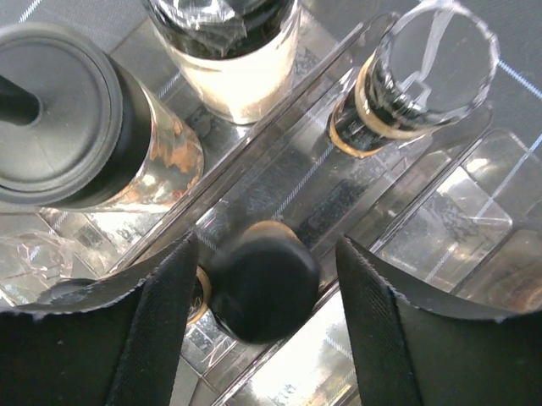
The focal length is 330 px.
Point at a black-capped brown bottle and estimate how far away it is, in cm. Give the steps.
Pixel: (262, 292)
Opposite edges: (215, 319), (309, 251)
Size in the image = sqrt((309 - 215)^2 + (319 - 251)^2) = 116 px
Actual size: about 4.0 cm
Depth = focal length * actual size / size in the image = 330 * 4.0 / 116 = 11.4 cm
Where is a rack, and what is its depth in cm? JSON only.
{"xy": [292, 161], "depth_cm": 21.8}
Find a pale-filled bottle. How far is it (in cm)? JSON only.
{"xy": [237, 59], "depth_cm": 12.7}
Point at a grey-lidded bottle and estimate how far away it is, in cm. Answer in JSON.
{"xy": [63, 97], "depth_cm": 10.4}
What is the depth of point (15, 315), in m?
0.04
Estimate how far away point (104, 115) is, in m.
0.11
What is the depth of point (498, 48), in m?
0.22
